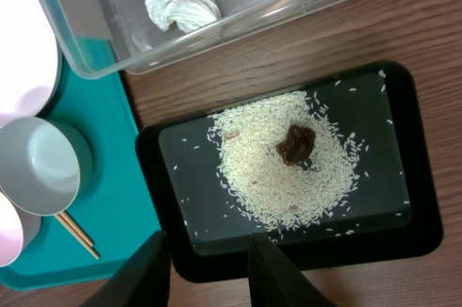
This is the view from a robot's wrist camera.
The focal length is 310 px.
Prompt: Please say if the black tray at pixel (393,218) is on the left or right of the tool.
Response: With the gripper as reference, the black tray at pixel (393,218) sits to the right.

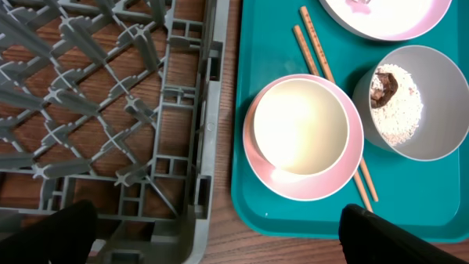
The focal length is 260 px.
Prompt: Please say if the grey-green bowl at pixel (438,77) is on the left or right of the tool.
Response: With the gripper as reference, the grey-green bowl at pixel (438,77) sits to the right.

